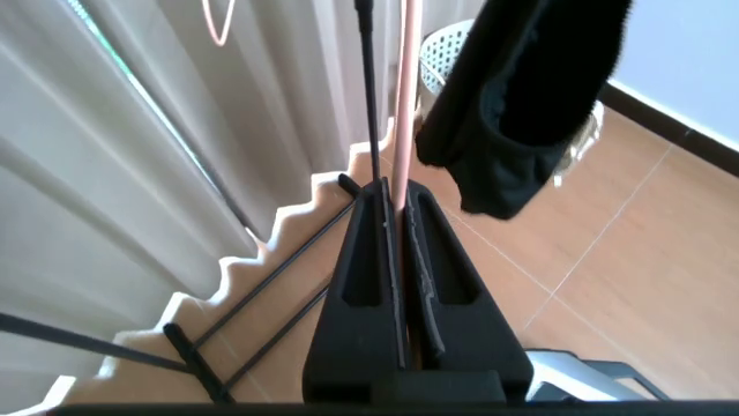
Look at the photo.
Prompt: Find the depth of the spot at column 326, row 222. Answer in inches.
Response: Approximately 52.9 in.

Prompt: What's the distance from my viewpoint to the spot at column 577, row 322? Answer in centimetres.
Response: Approximately 112.5 cm.

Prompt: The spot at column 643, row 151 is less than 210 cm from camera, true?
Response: Yes.

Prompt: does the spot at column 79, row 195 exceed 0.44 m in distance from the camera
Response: Yes.

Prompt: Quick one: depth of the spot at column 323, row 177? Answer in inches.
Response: Approximately 55.0 in.

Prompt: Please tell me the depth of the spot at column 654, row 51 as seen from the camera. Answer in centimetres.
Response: Approximately 128.4 cm.

